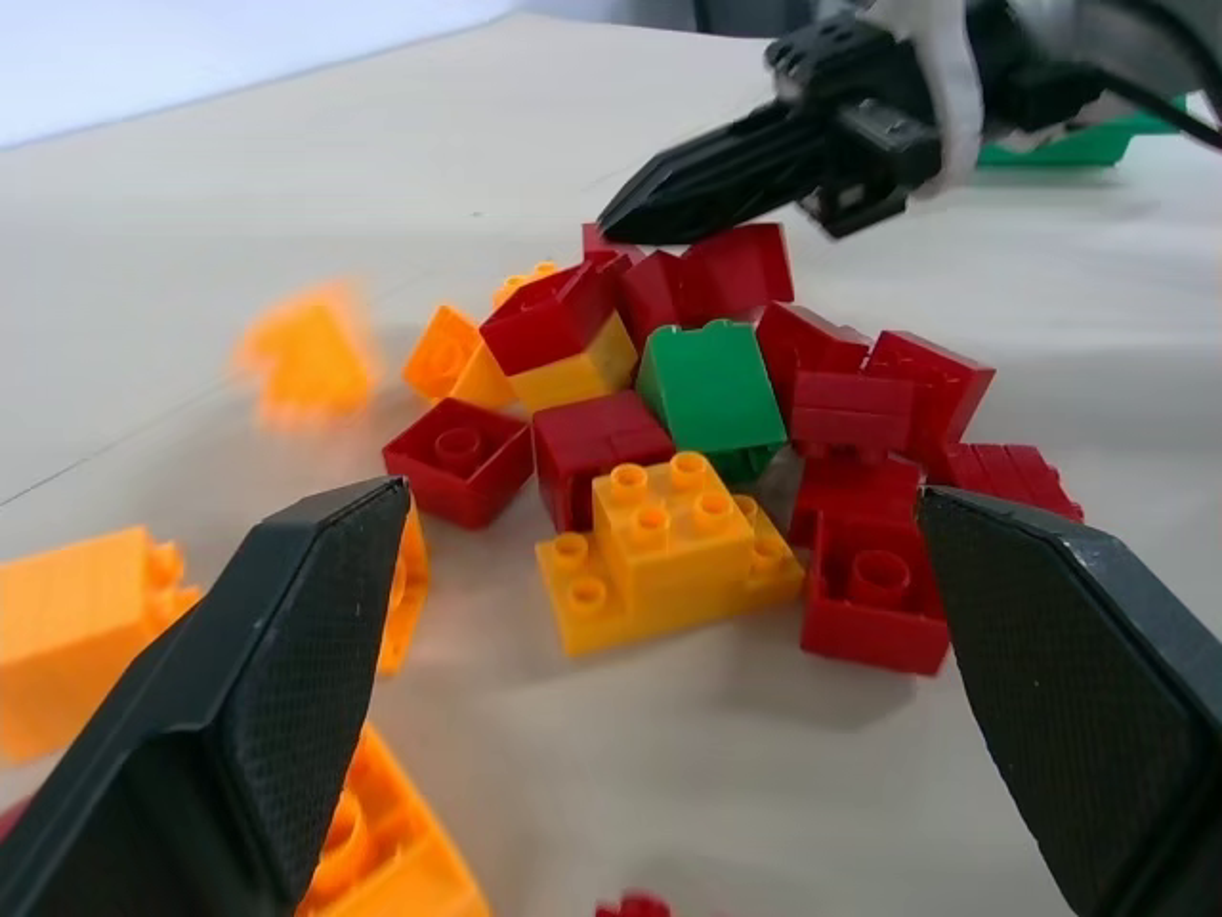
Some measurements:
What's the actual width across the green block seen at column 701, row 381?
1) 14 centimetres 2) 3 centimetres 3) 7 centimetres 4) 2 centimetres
2
